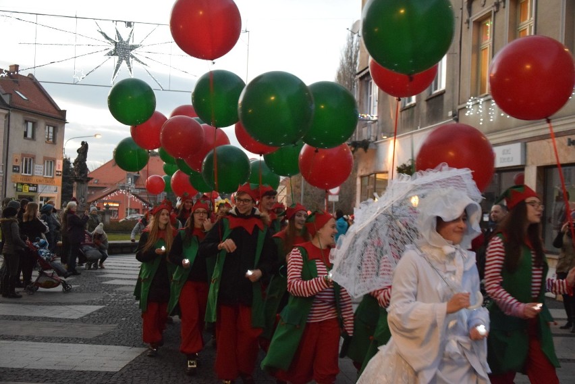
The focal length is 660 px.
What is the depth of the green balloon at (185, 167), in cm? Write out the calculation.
Opposite edges: (176, 160), (193, 174)
Actual size ~ 35.7 cm
Apparent size = sqrt((193 - 176)**2 + (174 - 160)**2) = 22 px
Depth = focal length * actual size / apparent size = 660 * 35.7 / 22 = 1071.0 cm
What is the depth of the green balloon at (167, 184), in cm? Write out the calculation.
Opposite edges: (166, 174), (168, 192)
Actual size ~ 36.5 cm
Apparent size = sqrt((168 - 166)**2 + (192 - 174)**2) = 18 px
Depth = focal length * actual size / apparent size = 660 * 36.5 / 18 = 1338.3 cm
